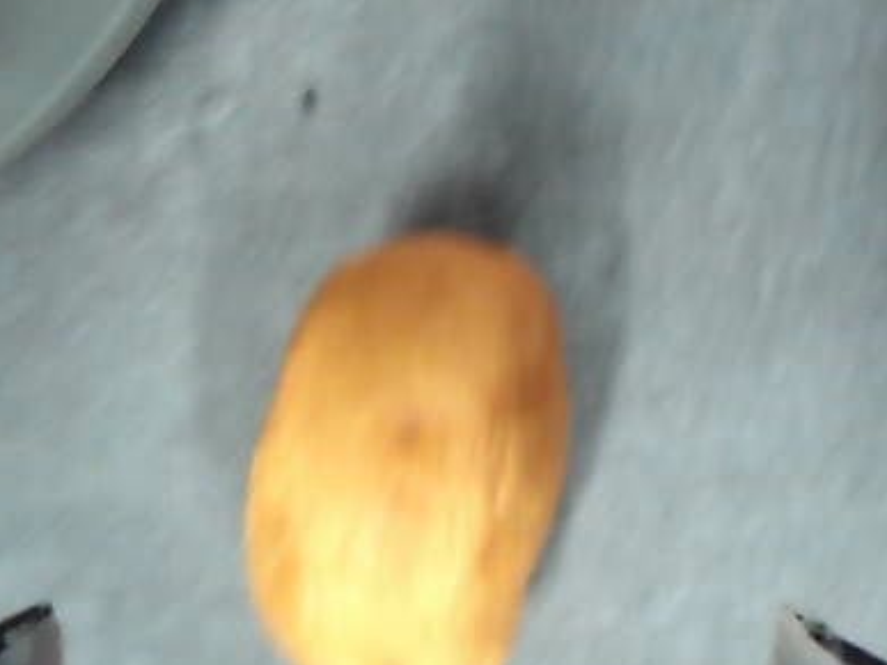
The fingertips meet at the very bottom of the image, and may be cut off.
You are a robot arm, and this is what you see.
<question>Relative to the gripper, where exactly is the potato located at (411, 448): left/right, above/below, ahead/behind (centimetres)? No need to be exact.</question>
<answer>left: 0 cm, up: 1 cm, forward: 5 cm</answer>
